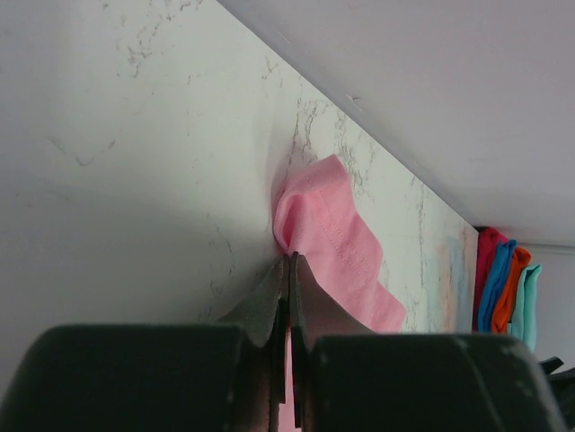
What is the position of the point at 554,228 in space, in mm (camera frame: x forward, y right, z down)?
(594, 448, 18)

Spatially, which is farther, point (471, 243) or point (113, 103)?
point (471, 243)

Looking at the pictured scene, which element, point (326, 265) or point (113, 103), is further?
point (326, 265)

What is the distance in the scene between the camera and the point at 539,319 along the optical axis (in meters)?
0.82

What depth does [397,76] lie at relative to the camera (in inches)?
6.75

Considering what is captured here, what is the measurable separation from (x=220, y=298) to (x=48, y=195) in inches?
2.52

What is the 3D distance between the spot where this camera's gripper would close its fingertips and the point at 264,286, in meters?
0.05

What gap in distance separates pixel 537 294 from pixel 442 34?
90.4 cm

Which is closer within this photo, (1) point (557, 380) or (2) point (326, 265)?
(2) point (326, 265)

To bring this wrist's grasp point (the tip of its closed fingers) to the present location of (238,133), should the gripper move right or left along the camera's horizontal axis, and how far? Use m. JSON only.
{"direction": "left", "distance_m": 0.018}

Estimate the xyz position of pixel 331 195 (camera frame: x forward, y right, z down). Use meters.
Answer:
(0.176, 0.019, -0.011)

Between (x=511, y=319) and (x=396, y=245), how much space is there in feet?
1.64

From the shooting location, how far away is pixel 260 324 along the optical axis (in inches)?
2.99

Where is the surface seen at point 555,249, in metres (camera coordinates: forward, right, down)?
(0.813, 0.615, 0.075)

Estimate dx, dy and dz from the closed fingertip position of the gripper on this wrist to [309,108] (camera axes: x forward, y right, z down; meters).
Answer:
(0.019, 0.010, -0.071)

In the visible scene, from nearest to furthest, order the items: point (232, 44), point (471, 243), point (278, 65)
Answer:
point (232, 44) → point (278, 65) → point (471, 243)

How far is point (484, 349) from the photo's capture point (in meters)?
0.03

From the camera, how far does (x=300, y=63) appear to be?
16.4 centimetres

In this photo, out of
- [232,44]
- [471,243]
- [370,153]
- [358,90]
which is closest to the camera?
[232,44]

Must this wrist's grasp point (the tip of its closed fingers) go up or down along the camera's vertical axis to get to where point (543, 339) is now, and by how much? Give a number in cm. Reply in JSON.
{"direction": "down", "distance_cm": 26.5}

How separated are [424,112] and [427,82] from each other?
0.04 metres

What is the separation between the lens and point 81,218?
0.09m

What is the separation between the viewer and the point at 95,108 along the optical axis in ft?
0.28

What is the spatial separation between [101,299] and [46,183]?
0.103 feet

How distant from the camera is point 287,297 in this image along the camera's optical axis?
97mm

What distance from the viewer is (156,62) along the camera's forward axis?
0.328ft

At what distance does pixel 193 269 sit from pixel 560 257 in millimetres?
964
